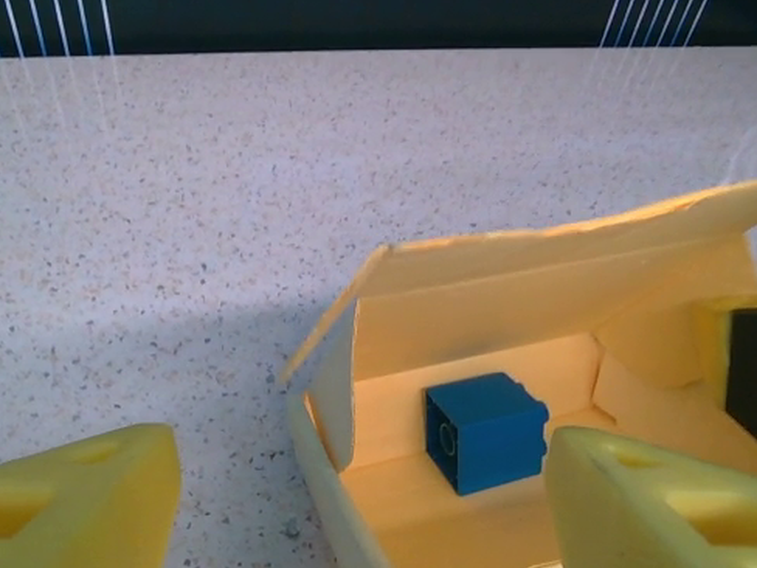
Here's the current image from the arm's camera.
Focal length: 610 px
(1) The blue cube seen at x=486, y=441 — how wide is it in reality? Reply in plain English.
Solution: The width of the blue cube seen at x=486, y=441 is 5.1 cm.
(2) Estimate the camera's range to the cardboard seen at x=587, y=309. Reply in plain English.
Solution: The distance from the camera to the cardboard seen at x=587, y=309 is 23.6 cm.
